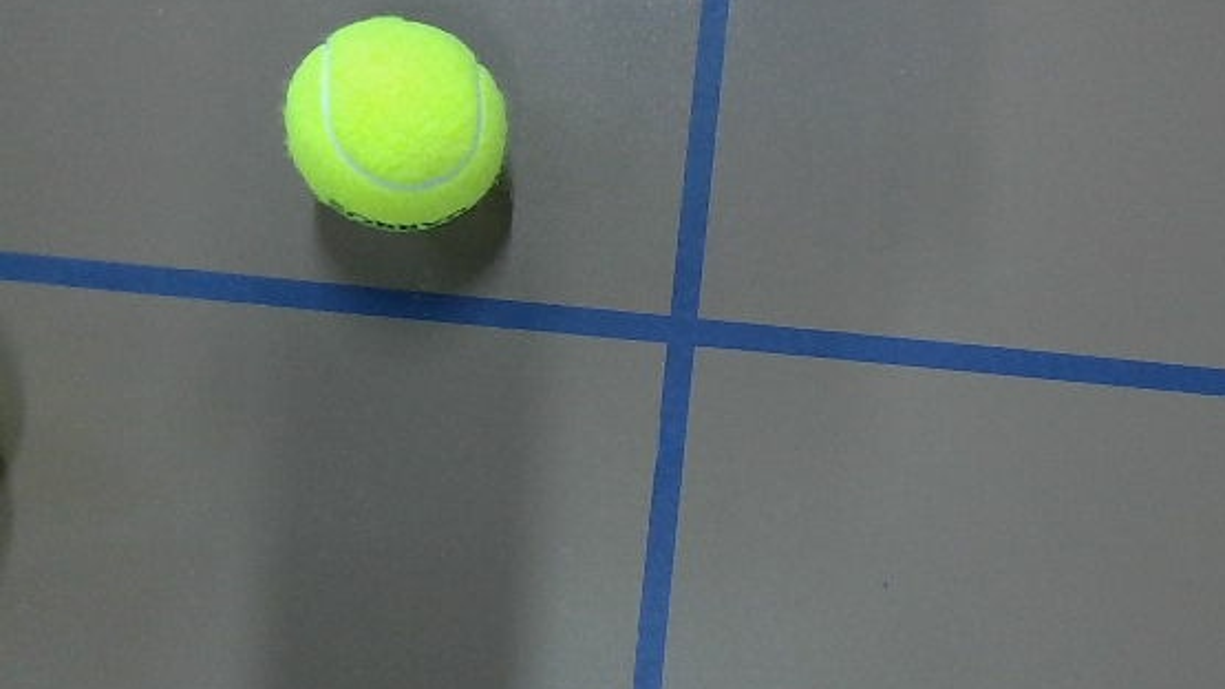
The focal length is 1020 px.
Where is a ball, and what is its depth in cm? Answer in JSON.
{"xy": [393, 115], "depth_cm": 30.5}
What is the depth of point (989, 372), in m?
0.37
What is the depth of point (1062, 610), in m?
0.37
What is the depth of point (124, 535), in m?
0.35
